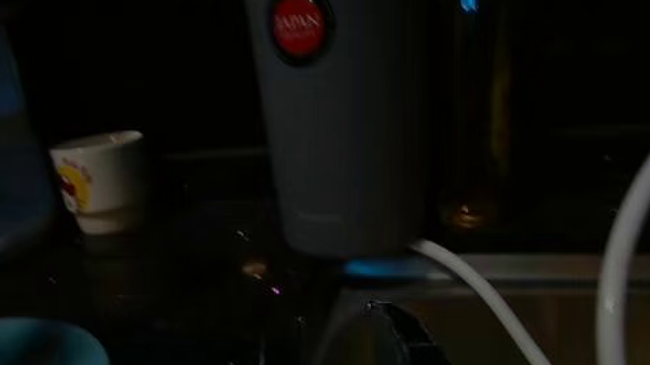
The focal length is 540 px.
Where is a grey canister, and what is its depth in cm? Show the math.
Location: (329, 77)
Opposite edges: (260, 94), (428, 94)
Apparent size = 428 − 260 = 168 px
Actual size ≈ 11.1 cm
Distance from the camera = focal length × actual size / apparent size = 540 × 11.1 / 168 = 35.7 cm
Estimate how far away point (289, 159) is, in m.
0.372
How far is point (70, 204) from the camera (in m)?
0.485
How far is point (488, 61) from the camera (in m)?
0.360
